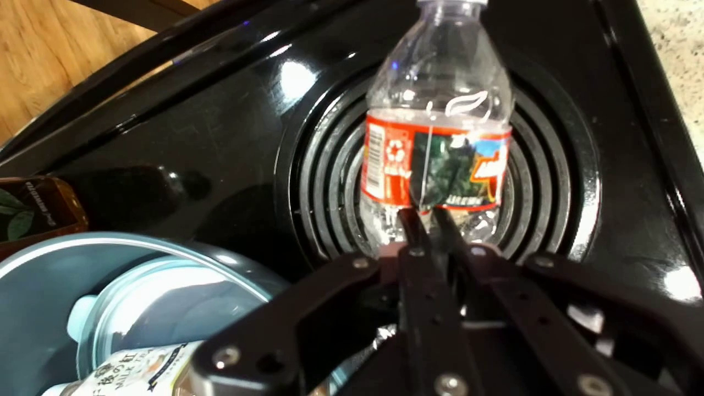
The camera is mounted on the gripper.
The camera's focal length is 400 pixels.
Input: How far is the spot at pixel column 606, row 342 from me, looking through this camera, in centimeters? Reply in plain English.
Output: The distance from the camera to the spot at pixel column 606, row 342 is 11cm.
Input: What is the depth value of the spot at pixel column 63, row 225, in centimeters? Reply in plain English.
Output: Looking through the camera, the spot at pixel column 63, row 225 is about 33cm away.
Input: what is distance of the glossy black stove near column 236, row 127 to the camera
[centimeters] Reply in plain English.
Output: Seen from the camera, the glossy black stove near column 236, row 127 lies at a depth of 32cm.
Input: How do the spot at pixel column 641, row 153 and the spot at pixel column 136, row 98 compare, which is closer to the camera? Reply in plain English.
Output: Between the spot at pixel column 136, row 98 and the spot at pixel column 641, row 153, the nearer to the camera turns out to be the spot at pixel column 641, row 153.
